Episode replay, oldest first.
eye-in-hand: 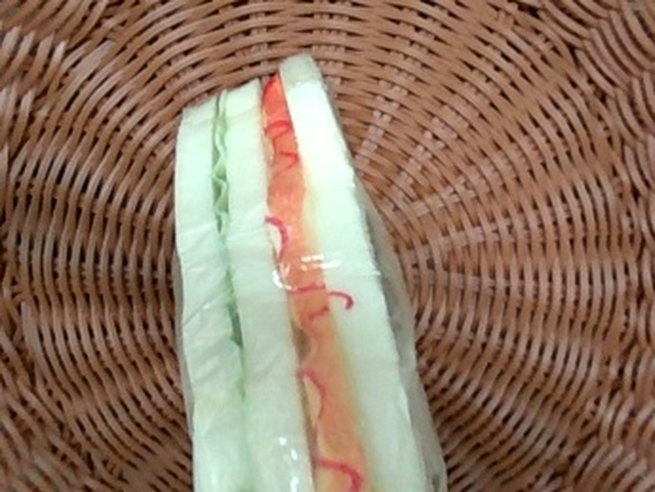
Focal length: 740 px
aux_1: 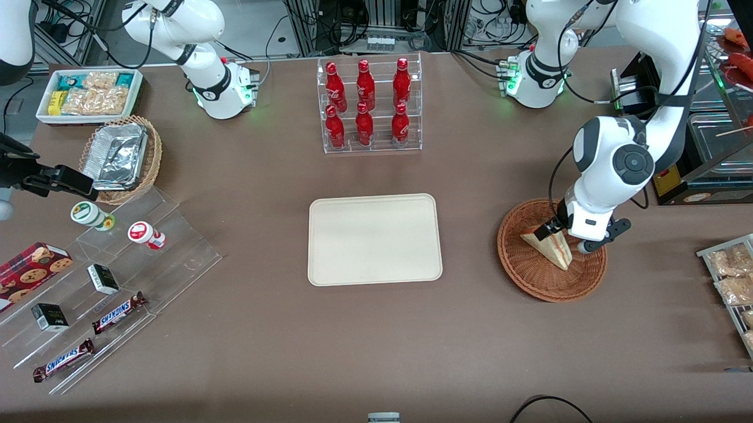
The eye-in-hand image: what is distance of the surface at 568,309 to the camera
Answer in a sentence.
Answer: The distance from the camera to the surface at 568,309 is 0.245 m.
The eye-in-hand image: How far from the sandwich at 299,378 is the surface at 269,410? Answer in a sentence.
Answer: Taking depth into account, the surface at 269,410 and the sandwich at 299,378 are 0.010 m apart.
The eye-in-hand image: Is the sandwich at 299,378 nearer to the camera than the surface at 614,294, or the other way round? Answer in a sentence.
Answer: Weighing the surface at 614,294 against the sandwich at 299,378 for camera distance, the nearer is the sandwich at 299,378.
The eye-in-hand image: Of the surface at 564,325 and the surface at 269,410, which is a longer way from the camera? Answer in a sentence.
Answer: Between the surface at 564,325 and the surface at 269,410, the more distant from the lens is the surface at 564,325.
